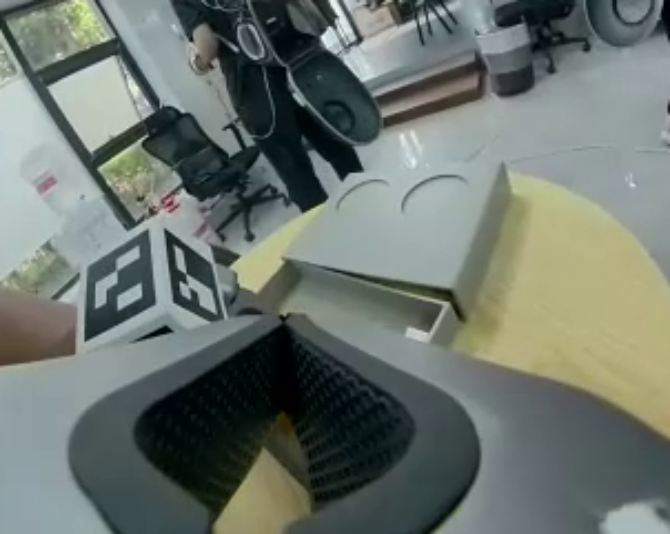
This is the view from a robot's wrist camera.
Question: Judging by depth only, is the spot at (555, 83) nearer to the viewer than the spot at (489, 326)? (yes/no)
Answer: no

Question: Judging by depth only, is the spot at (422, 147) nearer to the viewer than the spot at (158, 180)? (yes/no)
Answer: yes

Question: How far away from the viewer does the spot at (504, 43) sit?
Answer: about 1.74 meters

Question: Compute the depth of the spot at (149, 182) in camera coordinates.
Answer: about 2.67 meters

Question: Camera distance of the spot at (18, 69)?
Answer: about 1.61 meters

